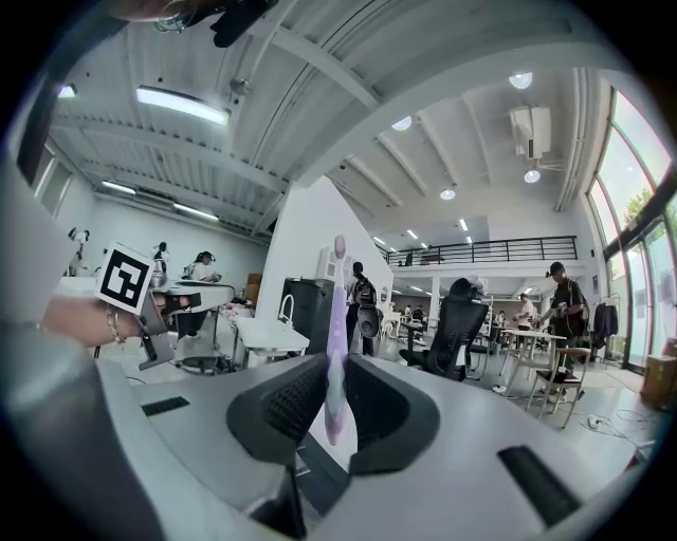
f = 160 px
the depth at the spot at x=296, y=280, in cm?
188.8 cm
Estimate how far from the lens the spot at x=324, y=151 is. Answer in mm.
1504 mm
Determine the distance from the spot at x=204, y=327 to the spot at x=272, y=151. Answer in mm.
3588 mm
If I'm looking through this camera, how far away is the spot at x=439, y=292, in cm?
567.0 cm
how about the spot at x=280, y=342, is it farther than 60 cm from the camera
yep
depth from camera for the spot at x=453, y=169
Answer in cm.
456.3 cm
